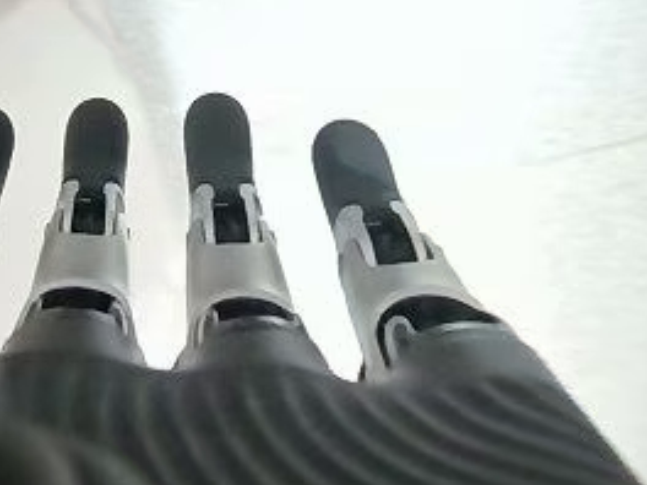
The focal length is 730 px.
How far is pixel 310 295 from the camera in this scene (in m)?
0.577

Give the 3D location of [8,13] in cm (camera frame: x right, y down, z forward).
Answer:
(-12.2, -9.1, 26.8)

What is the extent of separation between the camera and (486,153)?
1.795 feet

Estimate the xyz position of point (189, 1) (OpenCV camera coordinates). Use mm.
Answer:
(-85, -164, 484)

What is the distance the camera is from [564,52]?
0.527 metres

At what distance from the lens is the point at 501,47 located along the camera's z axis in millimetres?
521

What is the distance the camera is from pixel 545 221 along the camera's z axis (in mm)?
569

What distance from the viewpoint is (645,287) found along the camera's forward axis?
1.946 ft

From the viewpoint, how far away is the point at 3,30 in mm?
260

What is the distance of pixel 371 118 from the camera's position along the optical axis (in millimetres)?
531

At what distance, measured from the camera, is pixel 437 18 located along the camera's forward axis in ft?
1.673

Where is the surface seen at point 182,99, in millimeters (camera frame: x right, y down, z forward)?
(-93, -99, 506)
